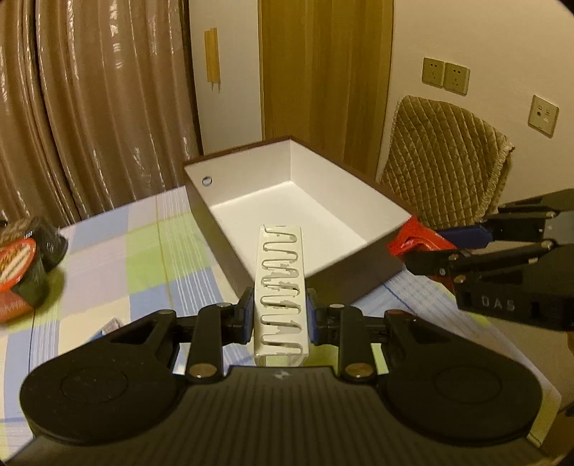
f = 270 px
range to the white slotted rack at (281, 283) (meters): 0.143
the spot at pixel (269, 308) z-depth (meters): 0.134
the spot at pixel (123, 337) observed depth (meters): 0.073
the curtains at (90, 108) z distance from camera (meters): 0.992
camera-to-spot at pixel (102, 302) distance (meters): 0.352
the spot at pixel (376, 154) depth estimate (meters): 0.982
